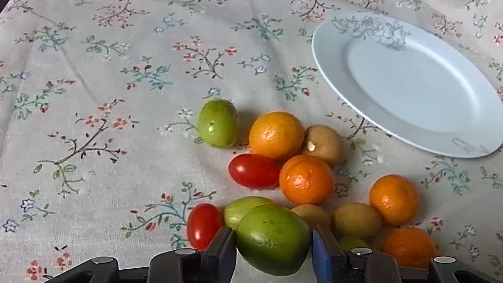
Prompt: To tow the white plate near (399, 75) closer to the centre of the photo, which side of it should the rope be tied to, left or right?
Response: Left.

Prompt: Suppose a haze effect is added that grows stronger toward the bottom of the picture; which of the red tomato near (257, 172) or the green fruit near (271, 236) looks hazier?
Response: The green fruit.

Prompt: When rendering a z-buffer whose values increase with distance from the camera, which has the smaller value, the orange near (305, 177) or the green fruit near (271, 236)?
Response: The green fruit.

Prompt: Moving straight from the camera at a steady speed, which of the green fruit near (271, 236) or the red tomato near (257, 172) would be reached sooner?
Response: The green fruit.

